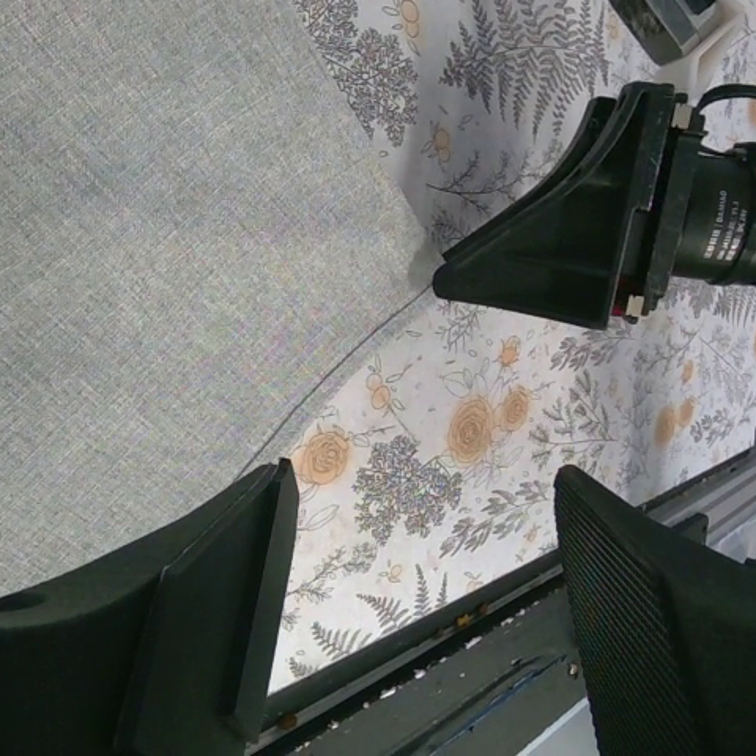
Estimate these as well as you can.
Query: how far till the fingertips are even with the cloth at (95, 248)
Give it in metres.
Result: 0.108
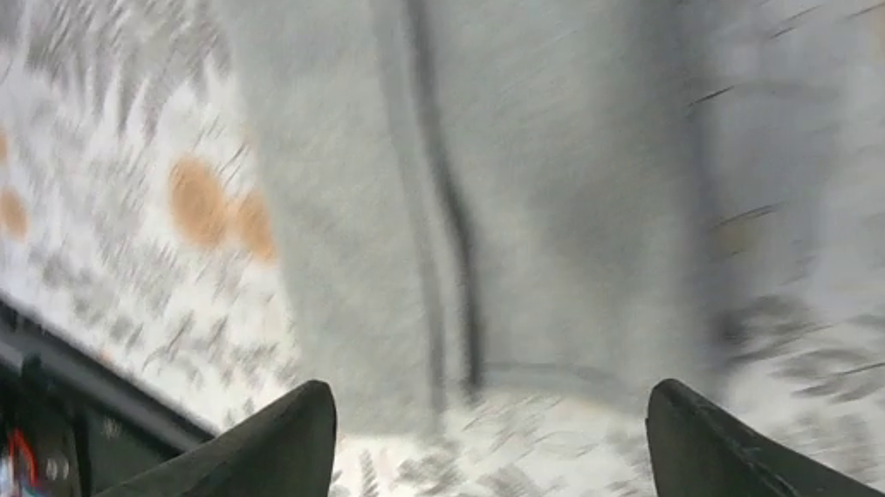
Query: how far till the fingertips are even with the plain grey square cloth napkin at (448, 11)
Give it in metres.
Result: 0.131
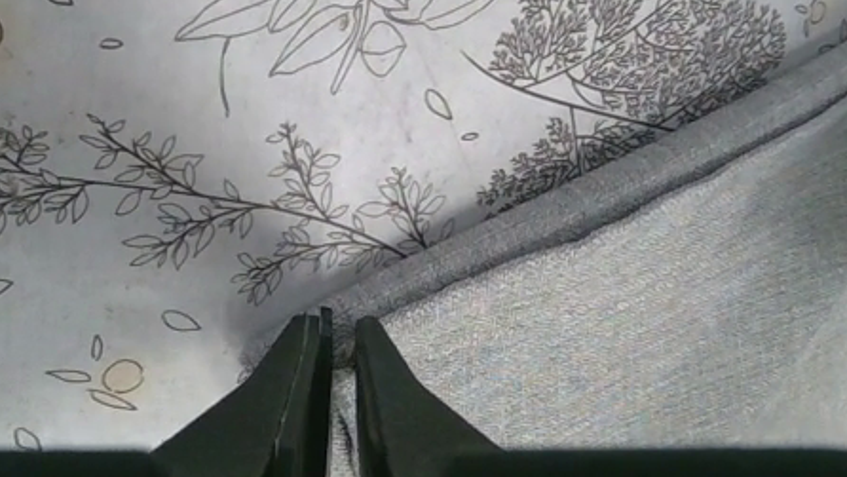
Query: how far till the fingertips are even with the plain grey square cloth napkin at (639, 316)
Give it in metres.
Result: 0.034
